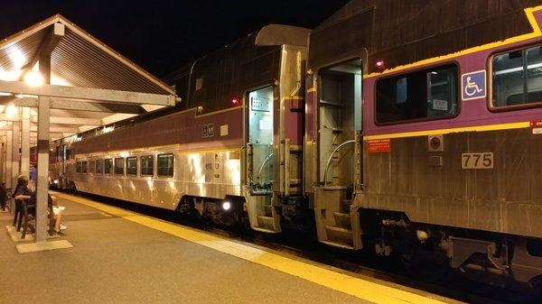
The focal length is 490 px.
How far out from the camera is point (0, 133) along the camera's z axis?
1855 cm

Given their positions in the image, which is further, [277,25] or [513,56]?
[277,25]

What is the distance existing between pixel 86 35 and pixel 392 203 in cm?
623

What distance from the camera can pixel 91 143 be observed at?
19719 millimetres

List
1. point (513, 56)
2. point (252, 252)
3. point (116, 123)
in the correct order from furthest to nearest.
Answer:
point (116, 123) > point (252, 252) > point (513, 56)

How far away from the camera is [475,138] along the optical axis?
4785mm

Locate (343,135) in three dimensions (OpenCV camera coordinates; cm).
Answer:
(114, -25, 767)

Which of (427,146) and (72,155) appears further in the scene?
(72,155)

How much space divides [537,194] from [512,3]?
1784 mm

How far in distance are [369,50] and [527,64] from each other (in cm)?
206

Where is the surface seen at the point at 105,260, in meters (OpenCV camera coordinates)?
(-2.40, 1.57, 7.09)

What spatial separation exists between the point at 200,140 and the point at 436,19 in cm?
632

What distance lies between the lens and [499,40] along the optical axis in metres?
4.65

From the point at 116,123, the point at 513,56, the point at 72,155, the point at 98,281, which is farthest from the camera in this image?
the point at 72,155

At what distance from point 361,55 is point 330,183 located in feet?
6.50

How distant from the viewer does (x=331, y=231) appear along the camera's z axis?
6672mm

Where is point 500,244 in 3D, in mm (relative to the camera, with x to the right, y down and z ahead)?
(2267, 909, 4828)

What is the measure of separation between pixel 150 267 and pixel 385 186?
3306 mm

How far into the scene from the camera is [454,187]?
4941 millimetres

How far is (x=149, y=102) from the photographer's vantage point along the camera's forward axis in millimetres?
9117

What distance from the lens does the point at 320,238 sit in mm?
6789

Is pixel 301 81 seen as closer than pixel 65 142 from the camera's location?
Yes

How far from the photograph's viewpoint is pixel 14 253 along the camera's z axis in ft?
25.0
